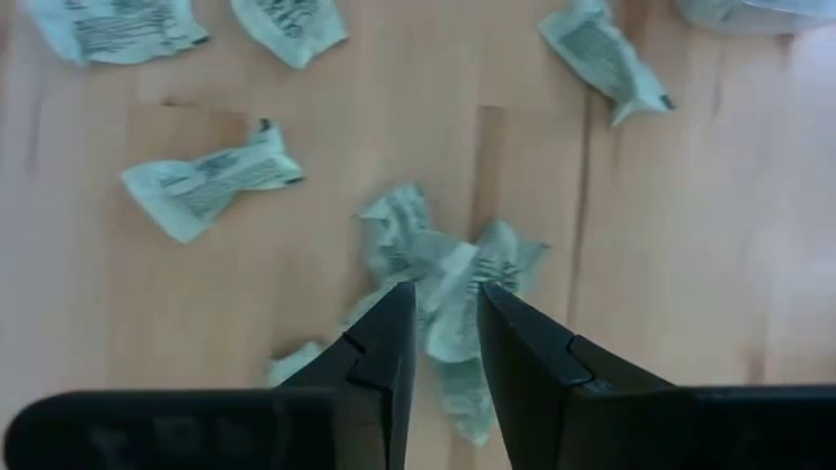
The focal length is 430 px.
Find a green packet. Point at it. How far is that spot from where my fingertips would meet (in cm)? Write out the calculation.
Where the fingertips would meet: at (456, 306), depth ~ 10.9 cm
Green packet: at (184, 191), depth ~ 15.0 cm
Forward = object depth - fingertip depth = 15.0 - 10.9 = 4.1 cm
Right of the fingertips ~ -9.2 cm
Down from the fingertips ~ -3.4 cm
Total distance = sqrt(forward**2 + right**2 + down**2) = sqrt(4.1**2 + (-9.2)**2 + (-3.4)**2) = 10.6 cm
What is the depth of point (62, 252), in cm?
15.6
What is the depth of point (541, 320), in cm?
8.0
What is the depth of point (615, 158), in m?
0.171
